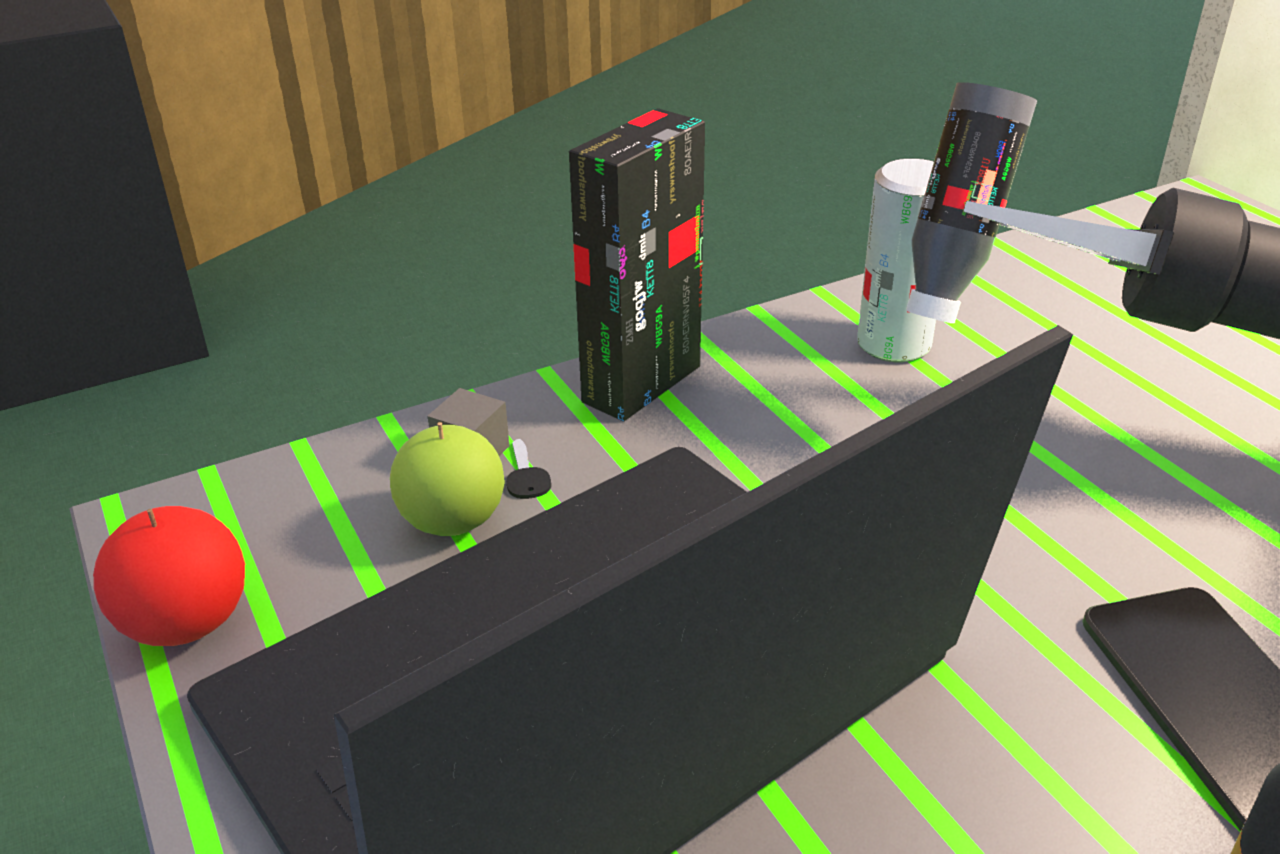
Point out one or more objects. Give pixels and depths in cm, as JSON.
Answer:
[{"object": "bottle", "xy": [961, 178], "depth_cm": 68.5}, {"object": "key", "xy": [527, 476], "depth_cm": 73.6}]

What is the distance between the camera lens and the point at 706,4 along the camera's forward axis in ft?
14.83

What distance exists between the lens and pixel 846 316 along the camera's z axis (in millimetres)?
895

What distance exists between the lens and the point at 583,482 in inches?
28.95

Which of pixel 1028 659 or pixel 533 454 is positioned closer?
pixel 1028 659

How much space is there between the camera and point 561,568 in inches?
25.76

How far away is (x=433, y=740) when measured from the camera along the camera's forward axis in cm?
34.7

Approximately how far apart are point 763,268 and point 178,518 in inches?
96.09

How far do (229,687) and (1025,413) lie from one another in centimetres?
39.9

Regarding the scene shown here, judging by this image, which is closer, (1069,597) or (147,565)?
(147,565)

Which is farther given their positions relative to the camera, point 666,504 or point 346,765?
point 666,504

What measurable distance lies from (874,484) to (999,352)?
0.45 metres

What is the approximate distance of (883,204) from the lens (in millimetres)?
780

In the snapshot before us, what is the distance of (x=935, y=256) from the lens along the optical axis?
2.290 ft

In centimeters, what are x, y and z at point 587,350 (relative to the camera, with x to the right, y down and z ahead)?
(-3.4, -5.0, 77.5)

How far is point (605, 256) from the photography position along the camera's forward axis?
2.369ft

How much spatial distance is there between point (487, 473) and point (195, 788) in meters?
0.22

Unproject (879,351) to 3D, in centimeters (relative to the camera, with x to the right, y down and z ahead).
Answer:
(16.9, -5.3, 83.7)
